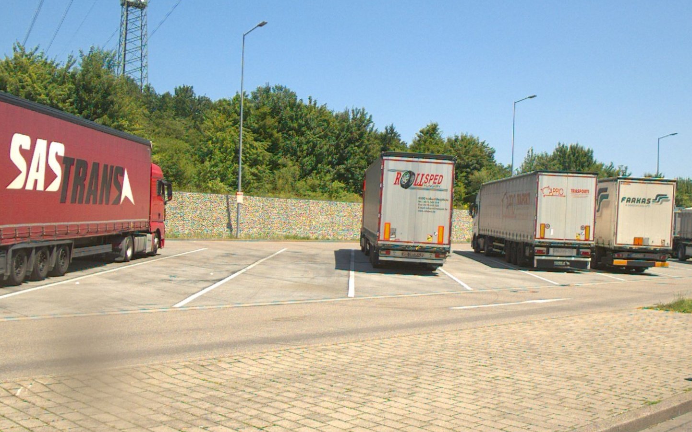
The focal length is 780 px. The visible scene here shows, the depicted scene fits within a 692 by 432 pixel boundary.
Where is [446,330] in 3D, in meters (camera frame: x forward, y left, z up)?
(10.98, -1.43, -1.55)

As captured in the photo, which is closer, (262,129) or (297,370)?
(297,370)

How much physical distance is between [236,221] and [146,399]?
42.9m

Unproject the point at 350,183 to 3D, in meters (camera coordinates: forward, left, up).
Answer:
(59.14, -0.34, 2.38)

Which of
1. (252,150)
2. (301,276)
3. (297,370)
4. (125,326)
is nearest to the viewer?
(297,370)

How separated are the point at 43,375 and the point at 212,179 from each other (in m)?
43.7

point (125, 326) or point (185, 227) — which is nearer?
point (125, 326)

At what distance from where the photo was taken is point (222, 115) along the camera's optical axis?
184ft

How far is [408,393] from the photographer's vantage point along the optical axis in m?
6.88

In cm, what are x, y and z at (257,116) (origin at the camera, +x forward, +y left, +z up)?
(5624, 635, 681)

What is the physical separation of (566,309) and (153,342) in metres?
8.87

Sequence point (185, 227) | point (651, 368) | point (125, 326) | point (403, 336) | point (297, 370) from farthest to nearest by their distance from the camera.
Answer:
1. point (185, 227)
2. point (125, 326)
3. point (403, 336)
4. point (651, 368)
5. point (297, 370)

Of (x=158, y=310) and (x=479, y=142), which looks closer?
(x=158, y=310)

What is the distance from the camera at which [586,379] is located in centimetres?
769

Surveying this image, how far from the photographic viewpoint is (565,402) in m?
6.78

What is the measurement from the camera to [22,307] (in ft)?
47.8

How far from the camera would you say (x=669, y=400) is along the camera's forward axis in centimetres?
697

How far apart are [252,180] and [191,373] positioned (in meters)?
45.3

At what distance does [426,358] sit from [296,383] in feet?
6.85

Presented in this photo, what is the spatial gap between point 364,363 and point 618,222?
89.2ft

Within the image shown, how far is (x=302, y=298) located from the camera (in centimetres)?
1797

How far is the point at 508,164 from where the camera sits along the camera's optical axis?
257ft

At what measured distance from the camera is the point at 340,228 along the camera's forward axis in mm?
55101
